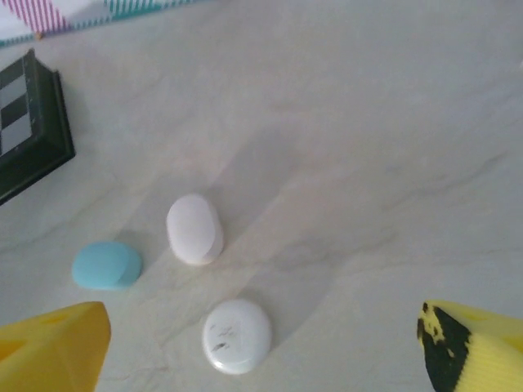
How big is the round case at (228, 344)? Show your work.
True size ≈ 5.1 cm
Opposite edges: (210, 363), (263, 310)
Size in the image = √((263 - 210)² + (363 - 310)²) = 75 px
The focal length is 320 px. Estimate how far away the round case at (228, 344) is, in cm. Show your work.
Depth = focal length × true size / size in the image = 320 × 5.1 / 75 = 21.8 cm
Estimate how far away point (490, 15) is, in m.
0.278
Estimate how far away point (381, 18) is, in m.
0.315
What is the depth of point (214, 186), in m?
0.298
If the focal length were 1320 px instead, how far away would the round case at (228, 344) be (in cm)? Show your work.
Depth = focal length × true size / size in the image = 1320 × 5.1 / 75 = 89.8 cm
